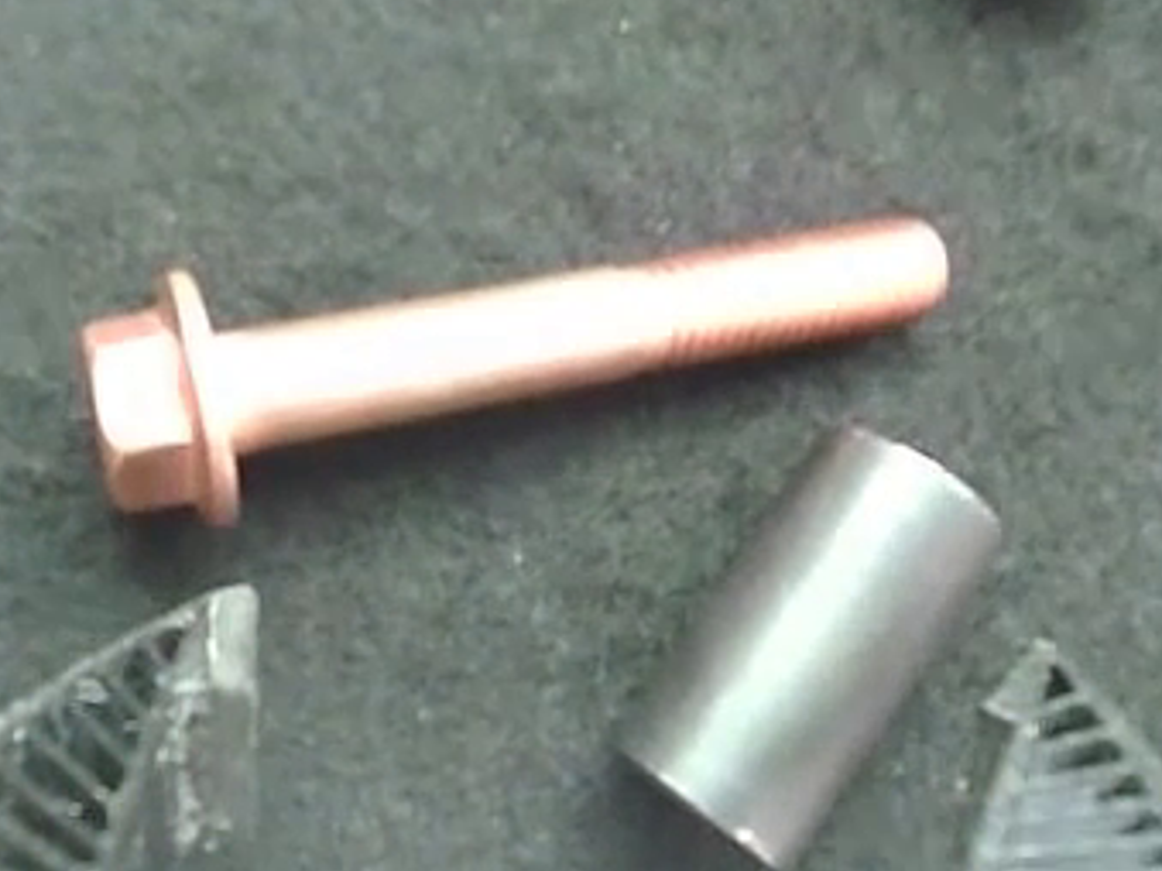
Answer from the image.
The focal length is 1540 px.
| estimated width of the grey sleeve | 1.9 cm |
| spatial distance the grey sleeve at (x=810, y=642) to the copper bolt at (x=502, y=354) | 3.9 cm |
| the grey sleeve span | 3.9 cm |
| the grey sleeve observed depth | 13.7 cm |
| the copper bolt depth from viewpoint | 14.7 cm |
